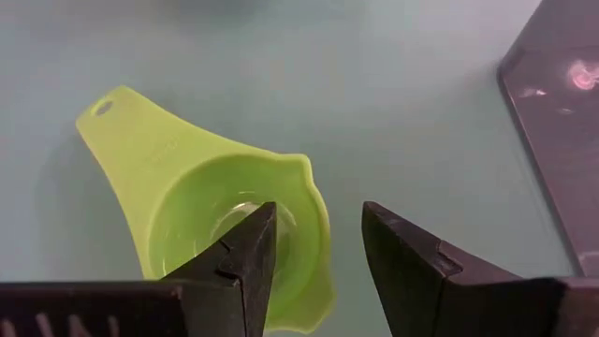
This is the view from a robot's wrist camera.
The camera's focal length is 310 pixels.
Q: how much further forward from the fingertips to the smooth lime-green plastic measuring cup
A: 2.1 cm
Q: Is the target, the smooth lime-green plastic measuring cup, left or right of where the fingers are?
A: Left
